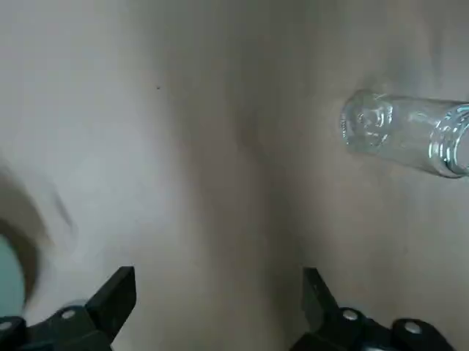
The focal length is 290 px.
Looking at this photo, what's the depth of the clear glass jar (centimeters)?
Roughly 26.1 cm.

